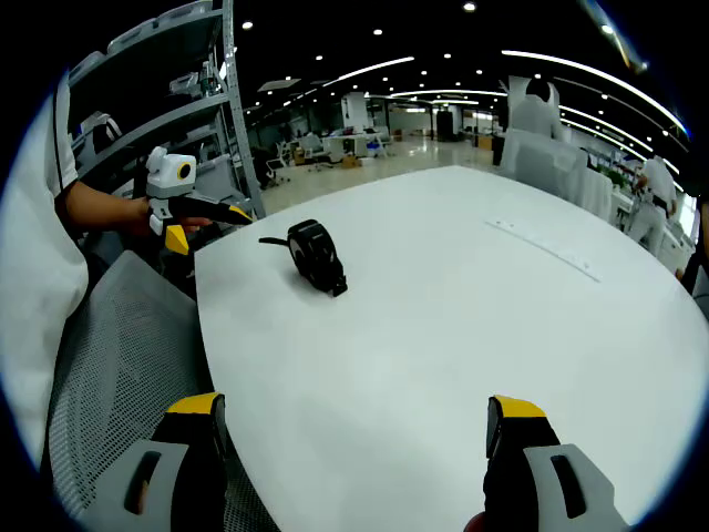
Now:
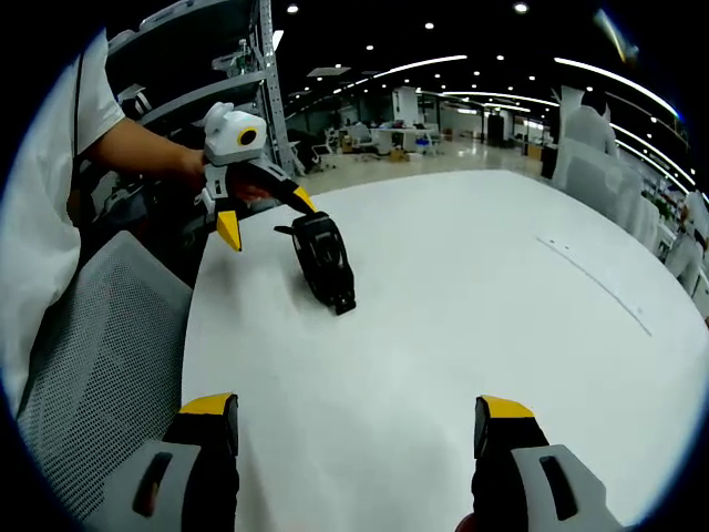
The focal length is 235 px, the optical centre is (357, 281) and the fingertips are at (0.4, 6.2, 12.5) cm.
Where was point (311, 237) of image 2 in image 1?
[309, 238]
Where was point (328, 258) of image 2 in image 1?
[324, 252]
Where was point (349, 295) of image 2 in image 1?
[341, 280]
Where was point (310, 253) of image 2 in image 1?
[309, 250]
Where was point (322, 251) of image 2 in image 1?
[319, 247]
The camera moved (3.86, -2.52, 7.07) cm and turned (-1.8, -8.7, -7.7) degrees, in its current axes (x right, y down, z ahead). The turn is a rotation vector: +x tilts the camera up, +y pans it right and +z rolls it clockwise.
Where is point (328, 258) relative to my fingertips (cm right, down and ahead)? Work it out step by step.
Same point in image 1: (324, 252)
Lens distortion: small
Corrected for the turn = (324, 252) rotated by (1.8, 8.7, 7.7) degrees = (364, 243)
Disparity in x = 364 − 328 = 36 px
Pixels from centre = 364 − 357 = 7 px
Depth = (focal length × move right − pixels from centre × move ahead) / disparity = (235 × 3.86 − 7 × 7.07) / 36 = (907.1 − 49.49) / 36 = 857.61 / 36 = 23.8 cm
Right of the camera = (x − centre x) × depth / focal length = (328 − 357) × 23.8 / 235 = -2.9 cm
Down from the camera = (y − centre y) × depth / focal length = (258 − 281) × 23.8 / 235 = -2.3 cm
From the fingertips = (right, down, depth) − fingertips = (-2.9, -2.3, 23.8) − (0.4, 6.2, 12.5) = (-3.3, -8.5, 11.3) cm
Between the fingers? no
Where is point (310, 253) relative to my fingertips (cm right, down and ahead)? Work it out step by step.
Same point in image 1: (309, 250)
Lens distortion: small
Corrected for the turn = (309, 250) rotated by (1.8, 8.7, 7.7) degrees = (350, 239)
Disparity in x = 350 − 310 = 40 px
Pixels from centre = 350 − 357 = -7 px
Depth = (focal length × move right − pixels from centre × move ahead) / disparity = (235 × 3.86 − (-7) × 7.07) / 40 = (907.1 − (-49.49)) / 40 = 956.59 / 40 = 23.9 cm
Right of the camera = (x − centre x) × depth / focal length = (310 − 357) × 23.9 / 235 = -4.8 cm
Down from the camera = (y − centre y) × depth / focal length = (253 − 281) × 23.9 / 235 = -2.8 cm
From the fingertips = (right, down, depth) − fingertips = (-4.8, -2.8, 23.9) − (0.4, 6.2, 12.5) = (-5.2, -9.0, 11.4) cm
Between the fingers? no
